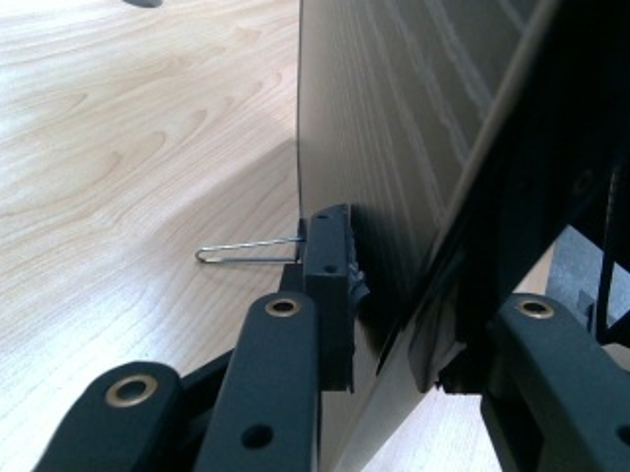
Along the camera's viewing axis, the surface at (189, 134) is 0.358 metres out.
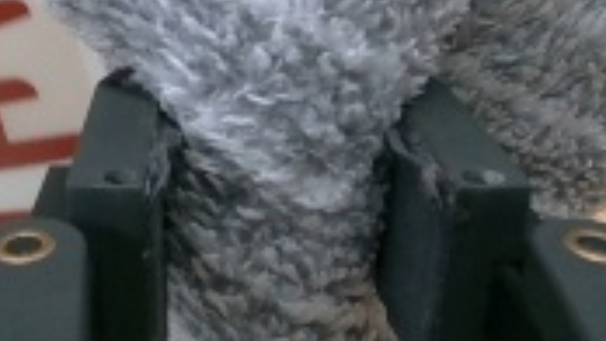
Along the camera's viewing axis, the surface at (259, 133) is 0.084 metres out.
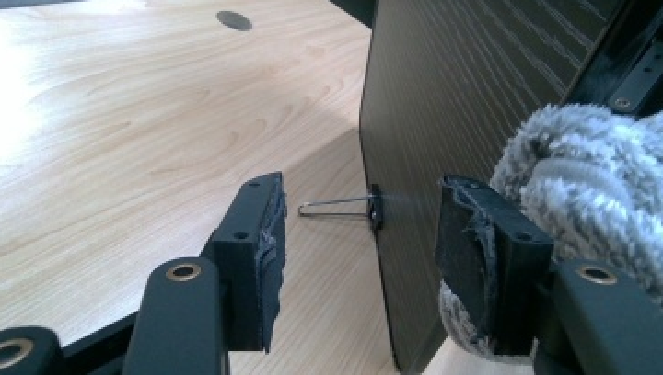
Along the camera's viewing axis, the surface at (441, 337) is 0.224 metres out.
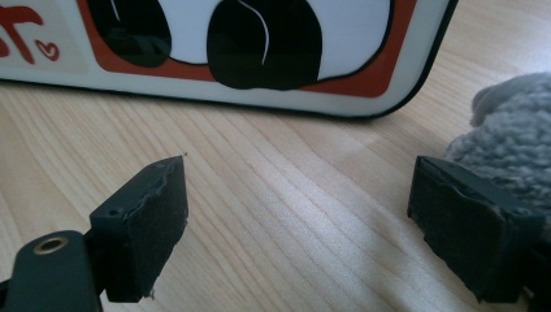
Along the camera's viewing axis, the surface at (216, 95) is 0.140 metres out.
